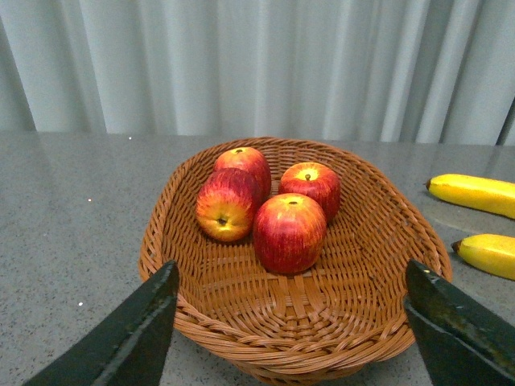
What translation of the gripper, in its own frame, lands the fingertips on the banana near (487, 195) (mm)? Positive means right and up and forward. 290, -134, 281
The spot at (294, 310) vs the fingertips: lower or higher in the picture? Lower.
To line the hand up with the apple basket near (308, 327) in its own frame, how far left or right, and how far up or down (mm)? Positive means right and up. 31, -140
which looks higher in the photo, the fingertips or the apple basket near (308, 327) The fingertips.
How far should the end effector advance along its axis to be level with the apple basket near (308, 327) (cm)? 8.6
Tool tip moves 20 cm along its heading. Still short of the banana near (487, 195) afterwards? Yes.
